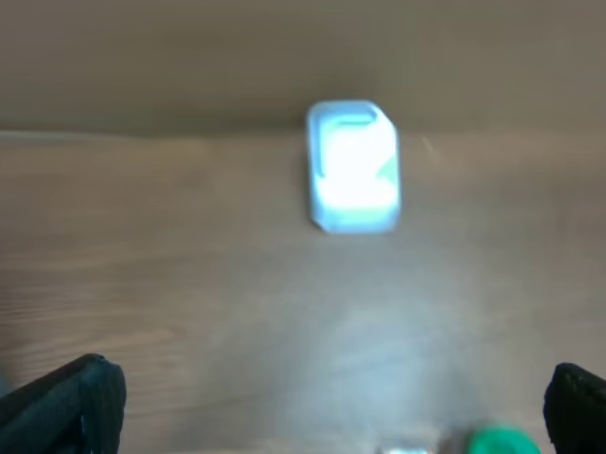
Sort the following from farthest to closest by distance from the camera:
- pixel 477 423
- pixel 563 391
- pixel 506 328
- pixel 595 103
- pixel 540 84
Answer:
pixel 595 103 → pixel 540 84 → pixel 506 328 → pixel 477 423 → pixel 563 391

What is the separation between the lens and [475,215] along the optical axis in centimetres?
55.9

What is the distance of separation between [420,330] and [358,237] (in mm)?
132

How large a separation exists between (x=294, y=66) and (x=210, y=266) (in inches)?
9.87

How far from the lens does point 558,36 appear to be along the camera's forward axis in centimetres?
47.7

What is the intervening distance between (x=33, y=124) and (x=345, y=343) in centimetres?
49.2

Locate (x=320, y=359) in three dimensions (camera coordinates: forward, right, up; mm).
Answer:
(485, 19, -144)

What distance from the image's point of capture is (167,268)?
20.71 inches

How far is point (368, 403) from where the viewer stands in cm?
46.6

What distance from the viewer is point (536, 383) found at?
18.66 inches

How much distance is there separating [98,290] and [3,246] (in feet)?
0.424

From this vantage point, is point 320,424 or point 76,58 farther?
point 76,58

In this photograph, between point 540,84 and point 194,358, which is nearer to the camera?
point 194,358

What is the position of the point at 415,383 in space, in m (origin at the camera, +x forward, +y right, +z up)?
(0.475, 0.121, -0.168)

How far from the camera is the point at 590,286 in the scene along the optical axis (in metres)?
0.520

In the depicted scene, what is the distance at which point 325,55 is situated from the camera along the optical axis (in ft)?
1.643

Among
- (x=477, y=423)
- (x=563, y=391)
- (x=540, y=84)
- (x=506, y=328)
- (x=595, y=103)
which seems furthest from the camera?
(x=595, y=103)

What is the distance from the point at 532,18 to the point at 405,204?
24.8cm

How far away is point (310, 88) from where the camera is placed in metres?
0.550

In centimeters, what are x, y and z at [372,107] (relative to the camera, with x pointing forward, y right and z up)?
(51.7, 8.2, 13.9)

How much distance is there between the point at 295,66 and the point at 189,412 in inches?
15.45

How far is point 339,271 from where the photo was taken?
527 mm
